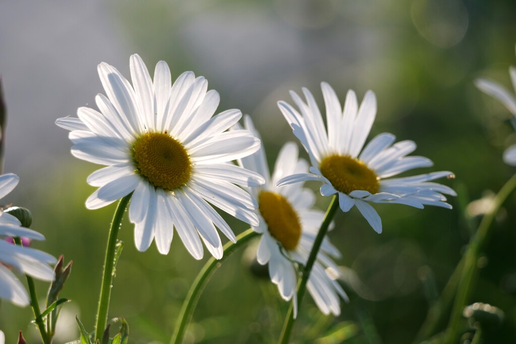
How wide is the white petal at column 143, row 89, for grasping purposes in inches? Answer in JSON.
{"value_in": 0.2}
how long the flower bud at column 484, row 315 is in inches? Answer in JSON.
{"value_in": 0.4}
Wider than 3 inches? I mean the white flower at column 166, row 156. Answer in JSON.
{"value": false}
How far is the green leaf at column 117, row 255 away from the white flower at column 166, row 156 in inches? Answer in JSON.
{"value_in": 1.2}
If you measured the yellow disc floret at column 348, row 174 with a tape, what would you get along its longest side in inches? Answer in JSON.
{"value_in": 0.7}
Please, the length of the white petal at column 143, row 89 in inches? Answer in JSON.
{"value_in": 0.7}
